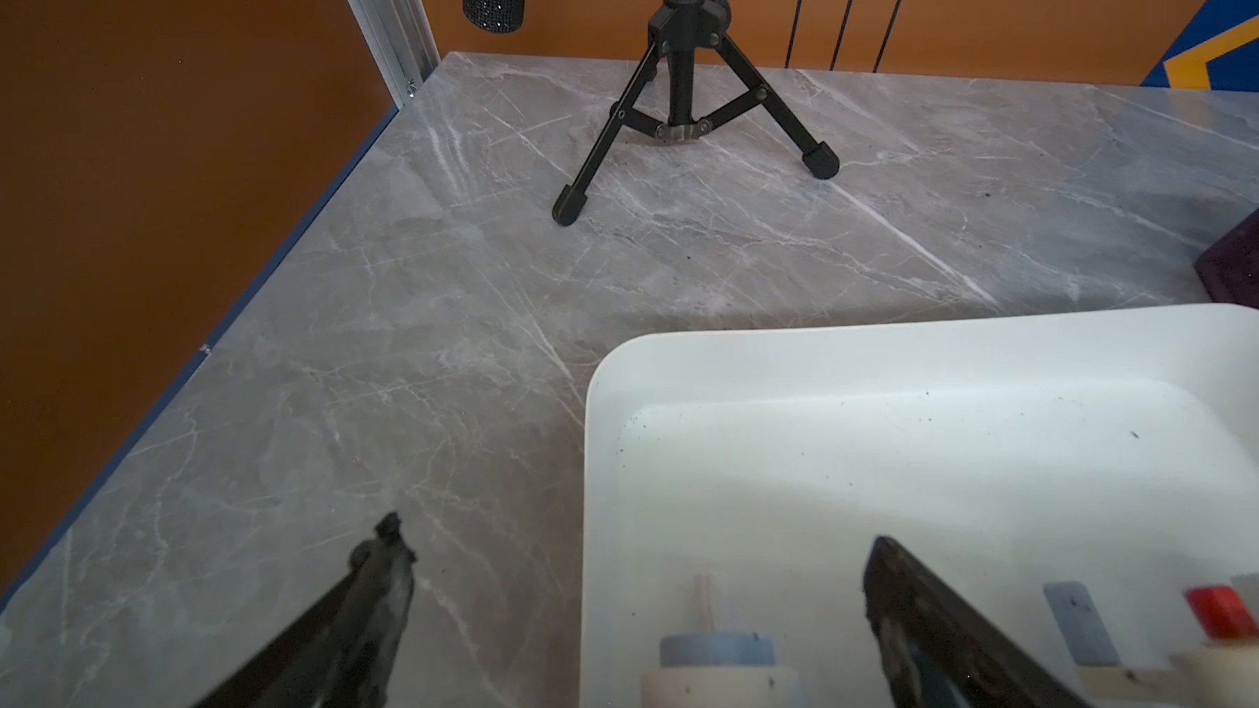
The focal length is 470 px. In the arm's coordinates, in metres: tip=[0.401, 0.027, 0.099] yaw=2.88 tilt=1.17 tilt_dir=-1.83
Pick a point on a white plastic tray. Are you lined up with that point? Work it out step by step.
White plastic tray: at (1103, 449)
Where the gripper would land if it went straight down: (648, 626)
Error right in the image: about 0.183 m
Error up in the image: about 0.054 m
Image right, in the arm's axes = (cos(yaw), sin(yaw)) = (cos(2.88), sin(2.88)) = (-0.966, 0.259)
Image up, in the arm's axes = (-sin(yaw), cos(yaw)) = (-0.259, -0.966)
Move = error right * image right + error up * image up = 0.183 * (-0.966, 0.259) + 0.054 * (-0.259, -0.966) = (-0.191, -0.005) m
Goal = tip + move = (0.401, 0.027) + (-0.191, -0.005) = (0.210, 0.022) m
Distance to move = sqrt((-0.191)^2 + (-0.005)^2) = 0.191 m
Lined up (within 0.02 m)? 0.191 >= 0.02, so no
